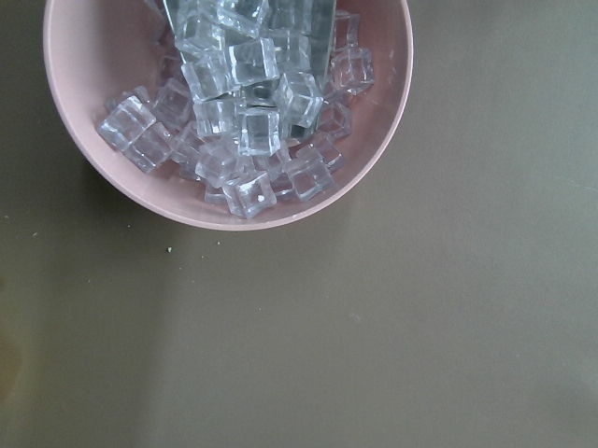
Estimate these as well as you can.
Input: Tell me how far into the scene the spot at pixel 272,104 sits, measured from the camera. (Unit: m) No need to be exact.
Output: about 0.25 m
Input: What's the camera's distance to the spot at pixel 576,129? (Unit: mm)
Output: about 362 mm
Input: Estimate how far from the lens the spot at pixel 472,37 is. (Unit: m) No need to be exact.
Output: about 0.35 m
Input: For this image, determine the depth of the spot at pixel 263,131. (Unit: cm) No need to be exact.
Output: about 25 cm
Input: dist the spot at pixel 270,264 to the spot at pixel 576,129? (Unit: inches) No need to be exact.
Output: about 11 in
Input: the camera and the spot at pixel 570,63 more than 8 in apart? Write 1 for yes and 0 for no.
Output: 1
